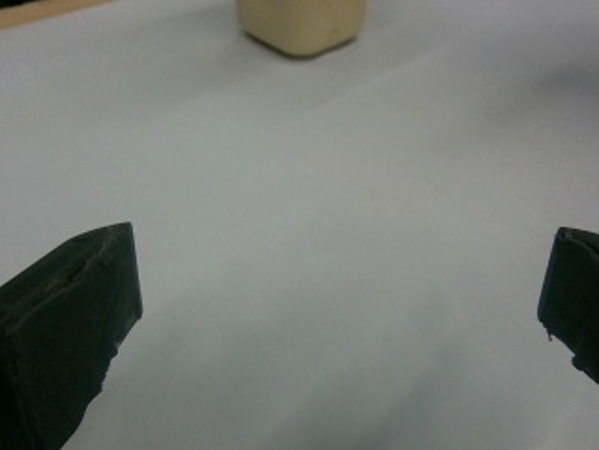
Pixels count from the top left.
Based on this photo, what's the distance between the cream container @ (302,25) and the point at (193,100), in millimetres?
Around 93 millimeters, point to point.
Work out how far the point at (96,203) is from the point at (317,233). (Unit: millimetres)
About 112 millimeters.
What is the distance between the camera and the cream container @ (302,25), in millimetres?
284 millimeters or so.
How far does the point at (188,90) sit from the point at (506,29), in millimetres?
Straight line: 287 millimeters.
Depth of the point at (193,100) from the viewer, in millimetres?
It's about 268 millimeters away.
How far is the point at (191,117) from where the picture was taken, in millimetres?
It's 256 millimeters away.
